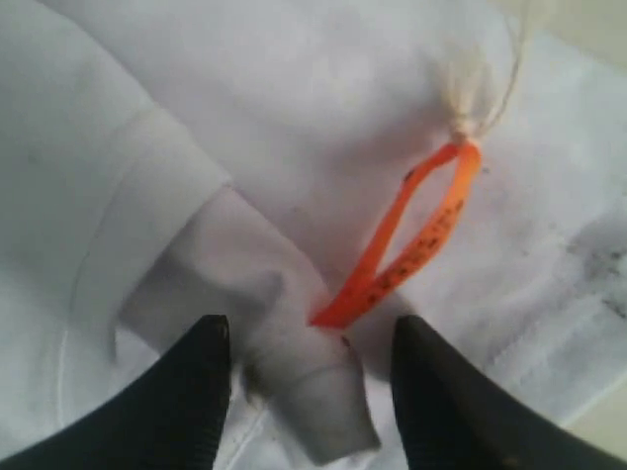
Q1. What's the distance from my viewpoint to the orange neck tag located at 428,241 in inches? Number only.
A1. 4.7

Q2. What's the distance to the spot at pixel 430,417 from the camera position in inches? Number only.
A2. 3.7

Q3. Does the camera see the spot at pixel 258,38 from a shorter distance than the spot at pixel 456,435? Yes or no?
A3. No

Q4. How far is the spot at pixel 270,133 from where the picture was taken in inches? Number only.
A4. 5.2

Q5. Give me the range from the camera to the spot at pixel 174,114. Answer in inches. Number only.
A5. 5.4

